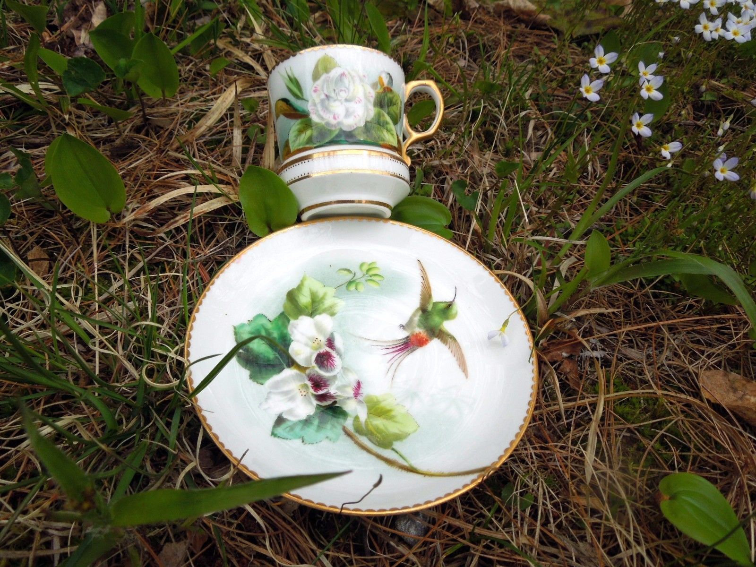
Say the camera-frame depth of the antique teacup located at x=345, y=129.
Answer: 29.2 cm
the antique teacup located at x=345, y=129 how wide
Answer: 7.9 cm
